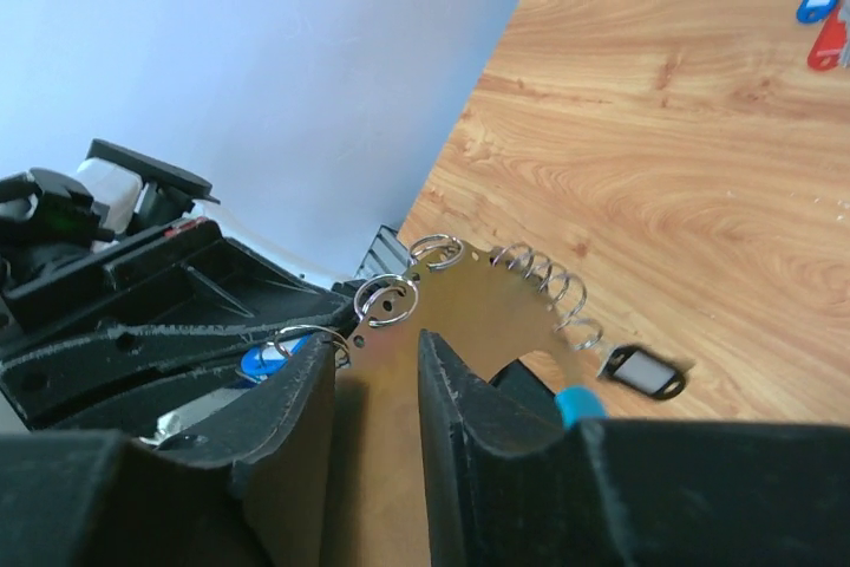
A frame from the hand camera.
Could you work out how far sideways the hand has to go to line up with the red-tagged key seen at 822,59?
0.298 m to the right
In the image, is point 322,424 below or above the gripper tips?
below
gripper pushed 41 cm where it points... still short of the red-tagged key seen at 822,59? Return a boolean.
false
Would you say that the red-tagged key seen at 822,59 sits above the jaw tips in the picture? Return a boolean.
true
